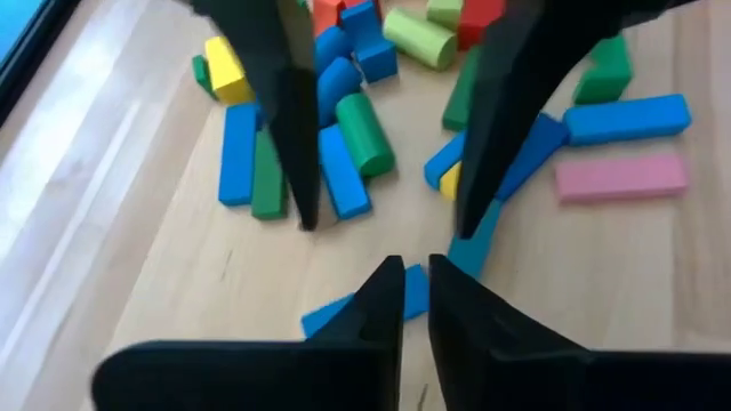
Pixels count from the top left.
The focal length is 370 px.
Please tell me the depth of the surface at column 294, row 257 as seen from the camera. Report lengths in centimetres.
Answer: It's roughly 28.0 centimetres from the lens.
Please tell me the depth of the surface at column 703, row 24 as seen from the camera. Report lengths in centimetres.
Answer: It's roughly 28.5 centimetres from the lens.
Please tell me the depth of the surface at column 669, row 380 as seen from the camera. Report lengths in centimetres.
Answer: It's roughly 3.5 centimetres from the lens.
